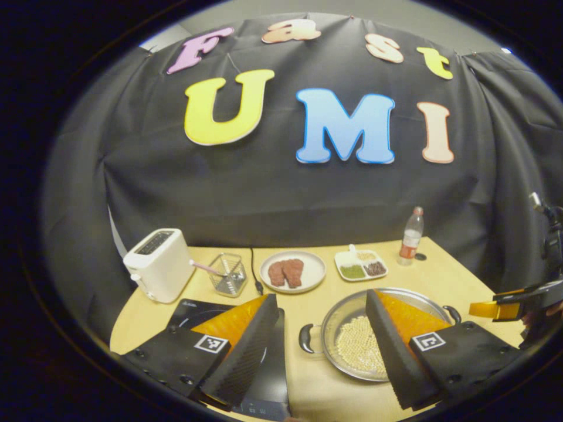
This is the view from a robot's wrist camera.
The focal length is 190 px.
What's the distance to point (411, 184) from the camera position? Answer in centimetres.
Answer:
Approximately 62.8 centimetres
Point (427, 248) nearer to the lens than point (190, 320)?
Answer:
No
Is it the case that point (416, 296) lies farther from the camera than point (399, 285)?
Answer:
No
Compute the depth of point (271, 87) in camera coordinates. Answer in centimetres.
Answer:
Approximately 56.6 centimetres
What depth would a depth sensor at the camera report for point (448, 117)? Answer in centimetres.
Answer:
Approximately 49.3 centimetres
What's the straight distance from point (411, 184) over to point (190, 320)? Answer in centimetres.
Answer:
Approximately 92.3 centimetres
